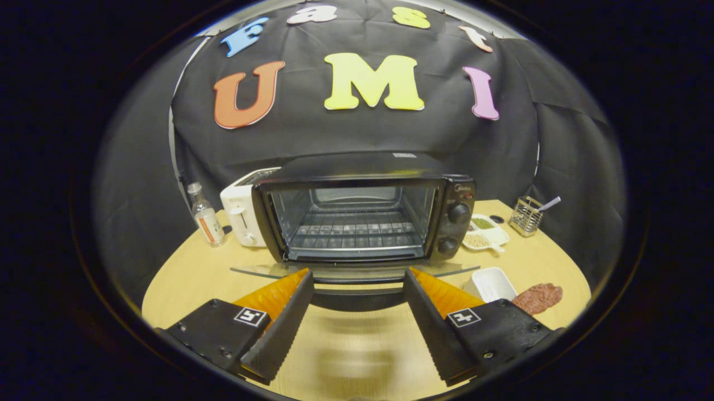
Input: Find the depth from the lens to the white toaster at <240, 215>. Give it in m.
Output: 0.325 metres
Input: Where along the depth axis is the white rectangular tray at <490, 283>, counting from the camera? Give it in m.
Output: 0.224 metres
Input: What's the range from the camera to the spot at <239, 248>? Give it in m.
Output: 0.380 metres
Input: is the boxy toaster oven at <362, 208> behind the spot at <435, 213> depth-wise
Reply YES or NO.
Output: YES
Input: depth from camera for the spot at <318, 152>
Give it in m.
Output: 0.600 metres
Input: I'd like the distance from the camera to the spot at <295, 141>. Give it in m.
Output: 0.576 metres
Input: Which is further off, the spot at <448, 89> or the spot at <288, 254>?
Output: the spot at <448, 89>
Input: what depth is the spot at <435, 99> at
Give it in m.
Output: 0.535 metres
